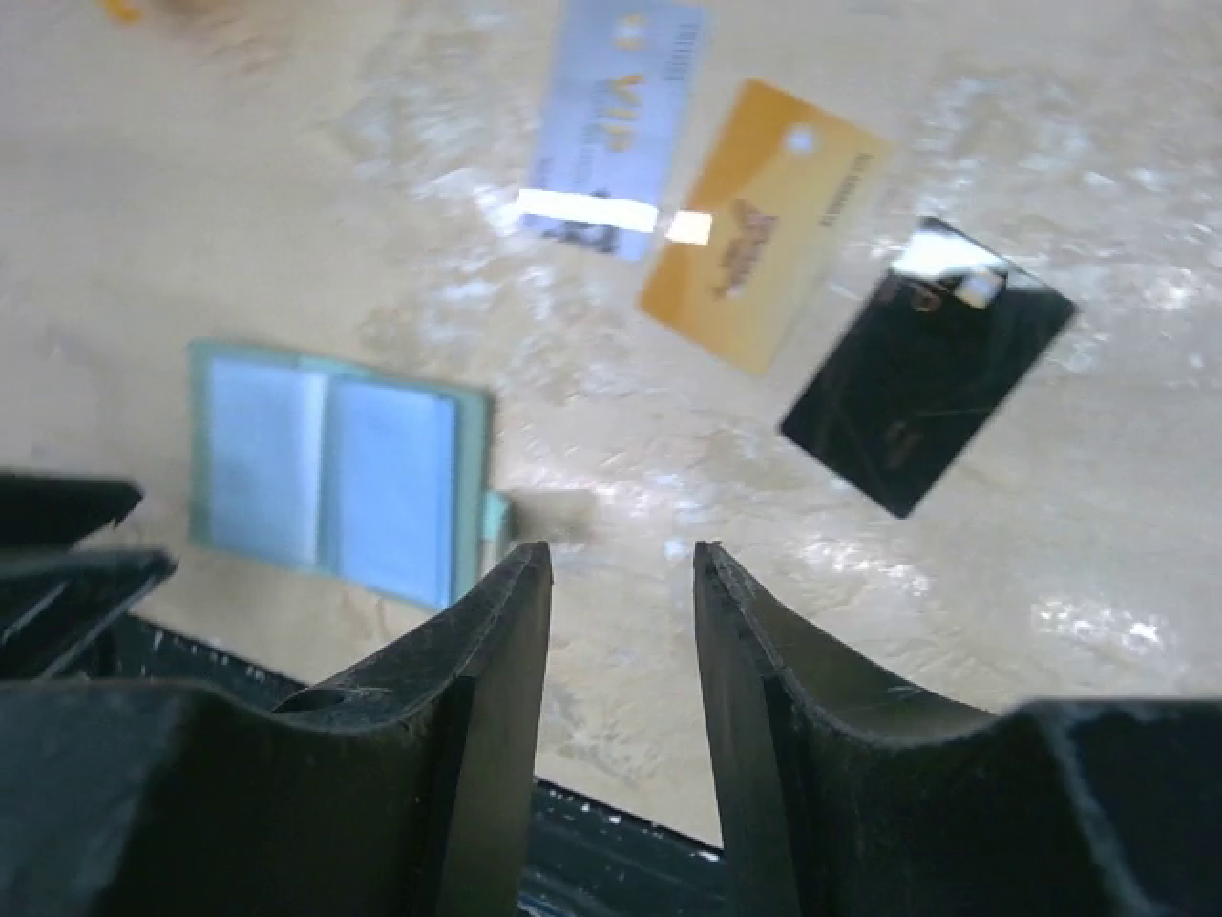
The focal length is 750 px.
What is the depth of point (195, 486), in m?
0.37
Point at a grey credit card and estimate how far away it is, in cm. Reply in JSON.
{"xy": [625, 52], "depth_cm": 26.3}
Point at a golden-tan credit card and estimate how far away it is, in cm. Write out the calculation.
Position in the image: (791, 170)
Edges: (700, 342), (822, 110)
Size in the image = sqrt((822 - 700)^2 + (342 - 110)^2) = 262 px
Actual size: about 8.5 cm
Distance = focal length * actual size / size in the image = 750 * 8.5 / 262 = 24.3 cm
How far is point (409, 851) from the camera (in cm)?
6.0
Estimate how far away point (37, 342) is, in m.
0.42
